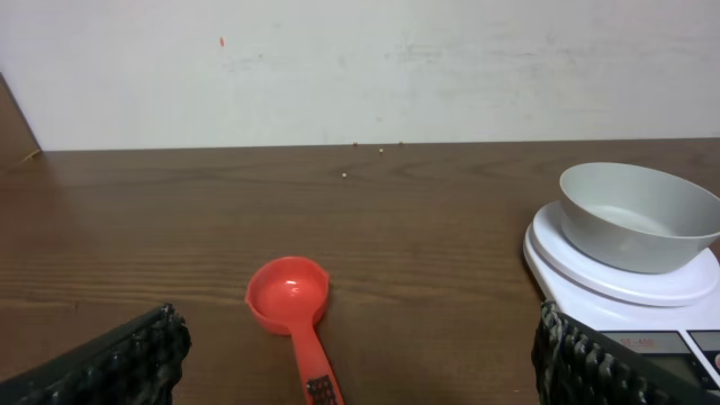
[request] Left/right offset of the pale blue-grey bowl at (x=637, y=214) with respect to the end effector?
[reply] 0.260 m to the right
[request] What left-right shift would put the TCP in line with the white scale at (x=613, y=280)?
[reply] 0.196 m to the right
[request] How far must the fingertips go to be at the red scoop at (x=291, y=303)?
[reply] approximately 0.218 m
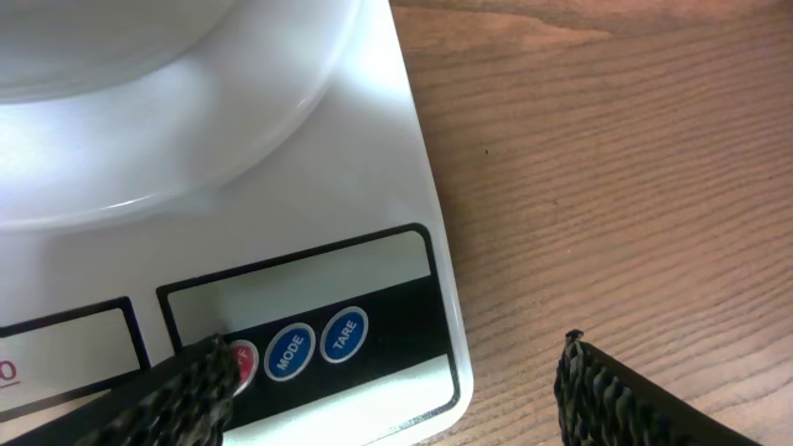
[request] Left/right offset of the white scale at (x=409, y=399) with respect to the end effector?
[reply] 0.004 m to the right
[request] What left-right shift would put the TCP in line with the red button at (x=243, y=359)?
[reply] 0.037 m to the left
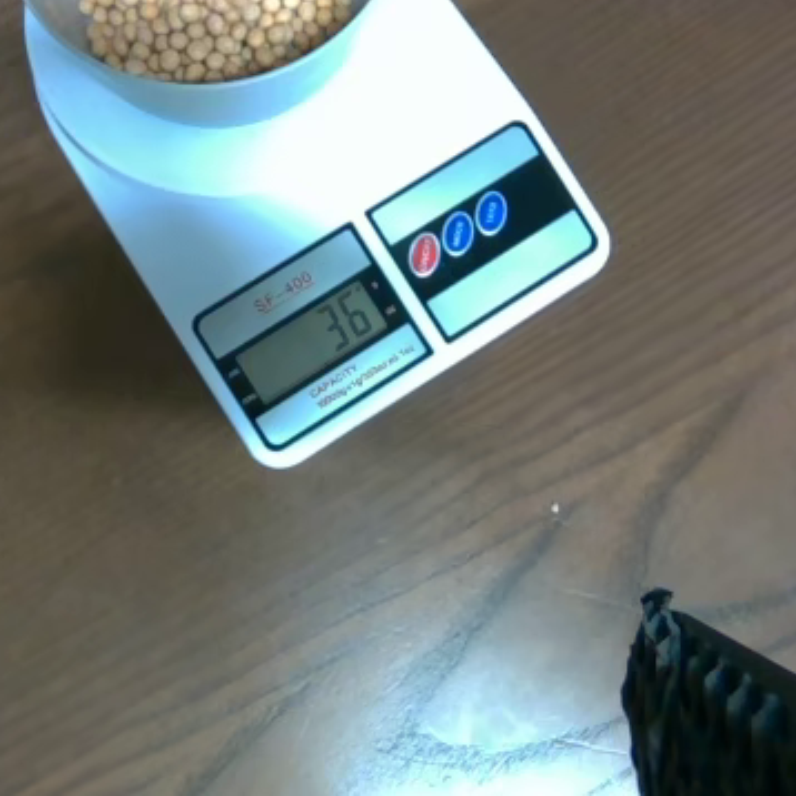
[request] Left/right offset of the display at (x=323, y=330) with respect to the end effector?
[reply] 0.010 m to the right
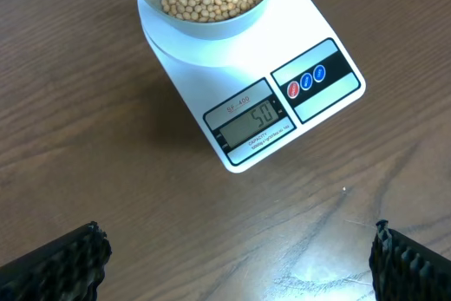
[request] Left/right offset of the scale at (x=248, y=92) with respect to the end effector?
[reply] 0.007 m to the right
